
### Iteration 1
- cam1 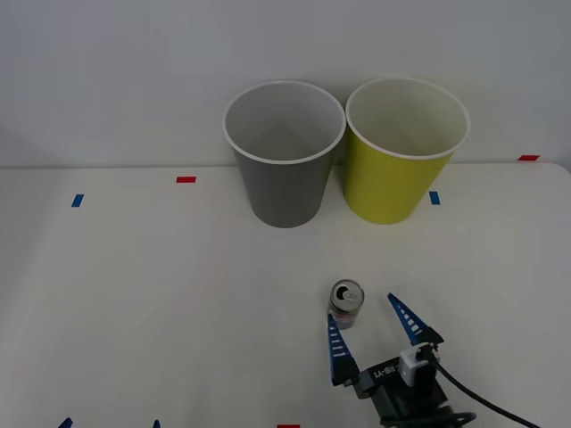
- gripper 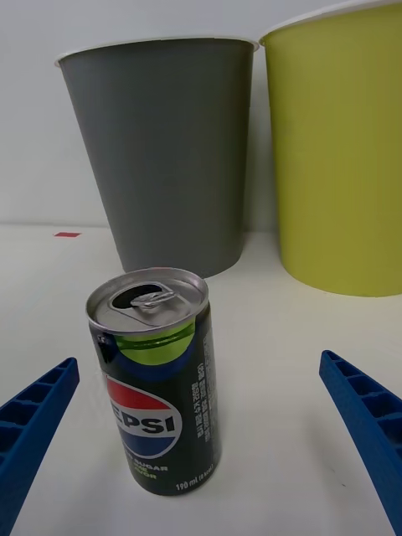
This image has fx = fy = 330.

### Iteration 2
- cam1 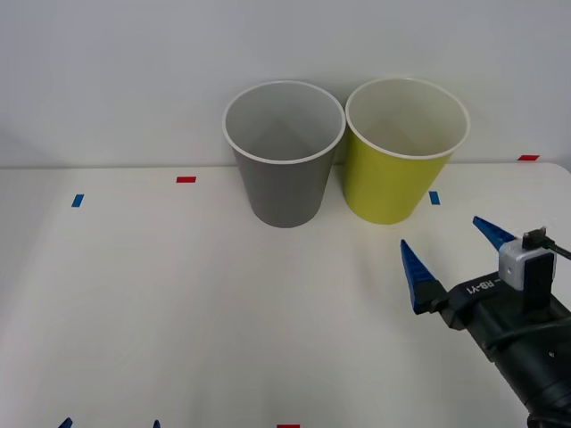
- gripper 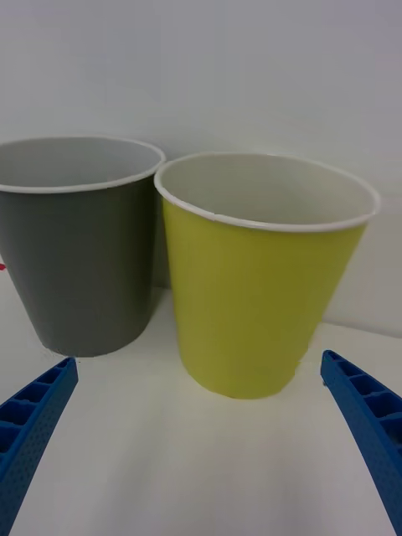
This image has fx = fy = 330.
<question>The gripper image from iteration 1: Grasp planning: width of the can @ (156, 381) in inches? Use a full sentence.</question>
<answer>A grasp on the can @ (156, 381) requires a jaw opening of about 1.9 in.</answer>
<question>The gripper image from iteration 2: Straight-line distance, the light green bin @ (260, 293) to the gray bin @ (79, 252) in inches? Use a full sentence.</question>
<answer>The actual distance between the light green bin @ (260, 293) and the gray bin @ (79, 252) is close to 6.9 in.</answer>
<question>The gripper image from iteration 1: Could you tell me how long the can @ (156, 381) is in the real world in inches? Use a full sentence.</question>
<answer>The estimate for the length of the can @ (156, 381) is 4.4 in.</answer>
